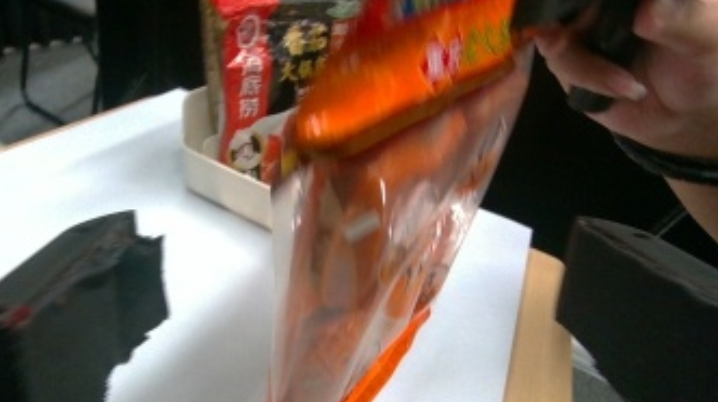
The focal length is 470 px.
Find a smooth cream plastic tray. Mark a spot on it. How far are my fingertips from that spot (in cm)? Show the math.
Where the fingertips would meet: at (347, 252), depth ≈ 11.4 cm
Smooth cream plastic tray: at (217, 182), depth ≈ 43.4 cm
Forward = object depth − fingertip depth = 43.4 − 11.4 = 32.0 cm
Right of the fingertips ≈ -9.3 cm
Down from the fingertips ≈ -4.3 cm
Total distance = √(forward² + right² + down²) = √(32.0² + (-9.3)² + (-4.3)²) = 33.6 cm
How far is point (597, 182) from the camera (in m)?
0.62
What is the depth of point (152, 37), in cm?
135.5
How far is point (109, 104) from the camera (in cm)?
149.3
